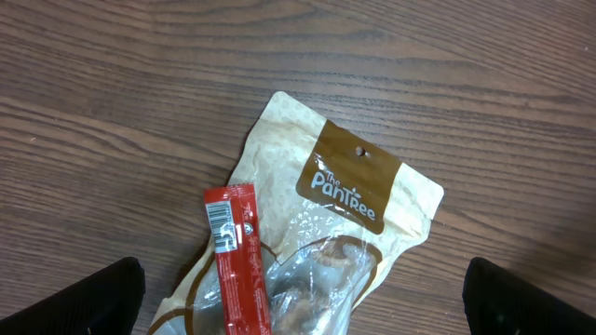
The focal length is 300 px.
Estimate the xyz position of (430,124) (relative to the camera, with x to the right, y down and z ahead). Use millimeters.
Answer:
(106, -35, 241)

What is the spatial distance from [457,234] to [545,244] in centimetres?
8.5

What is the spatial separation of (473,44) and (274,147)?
18.6cm

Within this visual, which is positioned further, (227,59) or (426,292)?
(426,292)

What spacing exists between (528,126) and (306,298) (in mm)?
232

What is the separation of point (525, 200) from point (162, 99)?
30.3 centimetres

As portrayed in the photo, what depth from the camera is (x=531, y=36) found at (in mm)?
251

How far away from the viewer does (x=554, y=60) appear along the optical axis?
25.5 cm

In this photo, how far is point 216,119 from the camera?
218mm

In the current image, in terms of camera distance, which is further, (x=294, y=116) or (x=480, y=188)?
(x=480, y=188)

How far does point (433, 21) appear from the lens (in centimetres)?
23.9

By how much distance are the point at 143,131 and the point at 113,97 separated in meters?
0.031

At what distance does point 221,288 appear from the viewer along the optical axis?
0.624ft

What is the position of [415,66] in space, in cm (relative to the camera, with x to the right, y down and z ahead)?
(9.3, -8.1, 23.8)

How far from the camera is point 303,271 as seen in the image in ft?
0.683

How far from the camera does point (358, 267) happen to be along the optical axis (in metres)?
0.214

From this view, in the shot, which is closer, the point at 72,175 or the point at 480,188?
the point at 72,175

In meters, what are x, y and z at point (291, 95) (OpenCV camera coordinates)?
(-0.006, -0.054, 0.225)

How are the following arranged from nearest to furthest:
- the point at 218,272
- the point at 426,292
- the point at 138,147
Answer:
the point at 218,272 < the point at 138,147 < the point at 426,292

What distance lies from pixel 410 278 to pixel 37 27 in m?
0.325

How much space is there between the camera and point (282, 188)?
0.661ft

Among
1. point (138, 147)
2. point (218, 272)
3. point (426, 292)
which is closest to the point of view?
point (218, 272)

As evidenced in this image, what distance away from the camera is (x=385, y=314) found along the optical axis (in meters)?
0.242
